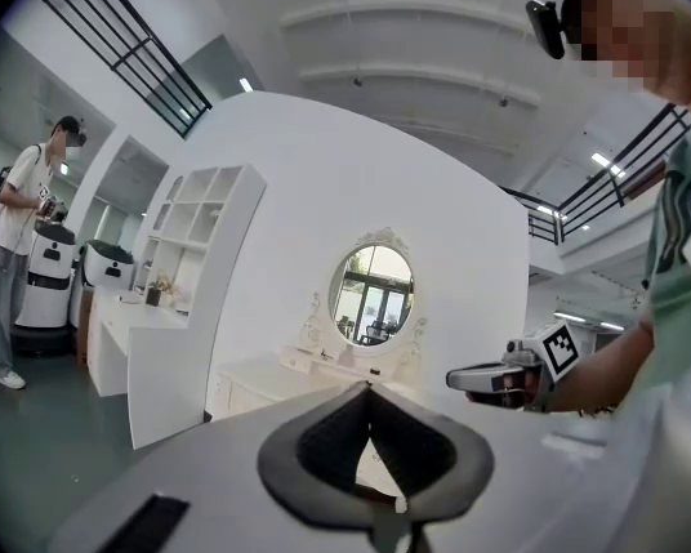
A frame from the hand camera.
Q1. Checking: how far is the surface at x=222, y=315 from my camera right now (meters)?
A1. 1.282 m.

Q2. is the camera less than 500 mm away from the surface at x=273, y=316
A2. No.

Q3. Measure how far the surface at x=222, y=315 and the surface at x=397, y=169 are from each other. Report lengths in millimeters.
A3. 1607 mm.

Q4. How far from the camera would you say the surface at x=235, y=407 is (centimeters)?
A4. 63.5 cm.

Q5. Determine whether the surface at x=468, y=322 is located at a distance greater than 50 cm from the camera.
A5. Yes.

